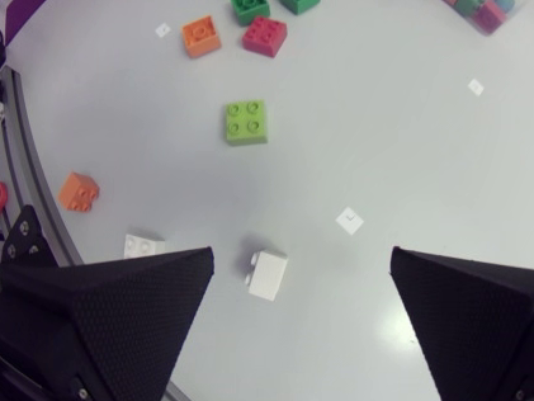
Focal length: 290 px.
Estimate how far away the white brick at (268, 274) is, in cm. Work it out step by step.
Real size: about 2.3 cm
Endpoints: (250, 269), (282, 279)
Size in the image = sqrt((282 - 250)^2 + (279 - 269)^2) = 34 px
Distance = focal length * real size / size in the image = 290 * 2.3 / 34 = 19.6 cm
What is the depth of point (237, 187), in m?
0.234
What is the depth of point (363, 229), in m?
0.229
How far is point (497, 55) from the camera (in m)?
0.265
